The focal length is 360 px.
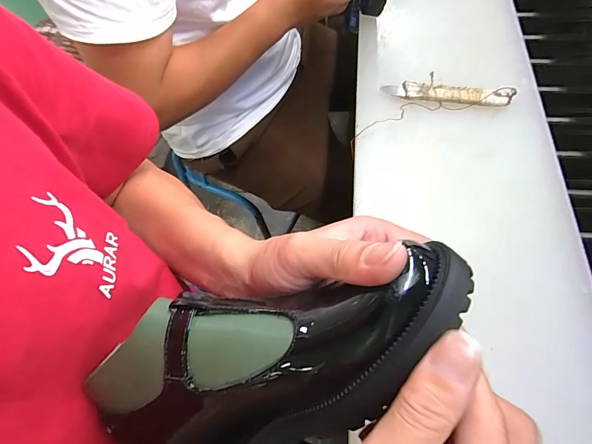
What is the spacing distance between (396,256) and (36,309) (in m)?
0.191

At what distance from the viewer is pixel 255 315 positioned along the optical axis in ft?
0.658

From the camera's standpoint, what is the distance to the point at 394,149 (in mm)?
465

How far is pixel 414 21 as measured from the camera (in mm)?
571

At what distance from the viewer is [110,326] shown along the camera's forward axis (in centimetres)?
23.7

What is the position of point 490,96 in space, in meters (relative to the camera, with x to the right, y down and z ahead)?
(0.254, -0.163, 0.465)

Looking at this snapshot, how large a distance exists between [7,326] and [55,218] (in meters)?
0.065

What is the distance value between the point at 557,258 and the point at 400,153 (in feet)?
0.688

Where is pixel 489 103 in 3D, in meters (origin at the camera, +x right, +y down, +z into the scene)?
(0.254, -0.156, 0.467)

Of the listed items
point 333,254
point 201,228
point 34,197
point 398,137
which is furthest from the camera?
point 398,137

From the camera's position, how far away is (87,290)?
0.225 meters

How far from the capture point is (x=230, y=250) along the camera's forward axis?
0.273 metres

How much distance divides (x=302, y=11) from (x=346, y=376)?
0.491 m

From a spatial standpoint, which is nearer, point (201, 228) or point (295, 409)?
point (295, 409)

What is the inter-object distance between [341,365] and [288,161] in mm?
616

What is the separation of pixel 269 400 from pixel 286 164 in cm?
60.0

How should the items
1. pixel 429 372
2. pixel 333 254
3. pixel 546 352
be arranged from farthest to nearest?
pixel 546 352 > pixel 333 254 > pixel 429 372

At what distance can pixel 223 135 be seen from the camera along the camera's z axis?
644 millimetres

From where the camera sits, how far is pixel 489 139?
0.443 m

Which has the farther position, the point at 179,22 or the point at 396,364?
the point at 179,22

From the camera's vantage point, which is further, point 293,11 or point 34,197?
point 293,11

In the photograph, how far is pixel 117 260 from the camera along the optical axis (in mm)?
258

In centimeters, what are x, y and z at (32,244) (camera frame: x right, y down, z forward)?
(-14.7, 1.3, 19.8)
